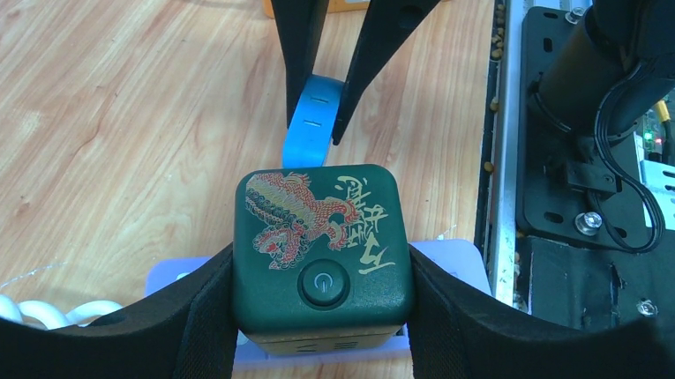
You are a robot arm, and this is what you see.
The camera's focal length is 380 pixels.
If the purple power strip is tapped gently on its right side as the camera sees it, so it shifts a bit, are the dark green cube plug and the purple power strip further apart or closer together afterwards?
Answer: Closer together
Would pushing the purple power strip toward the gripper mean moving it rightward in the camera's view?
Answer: No
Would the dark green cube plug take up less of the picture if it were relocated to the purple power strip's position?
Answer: Yes
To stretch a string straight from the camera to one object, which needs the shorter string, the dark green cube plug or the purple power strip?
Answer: The dark green cube plug
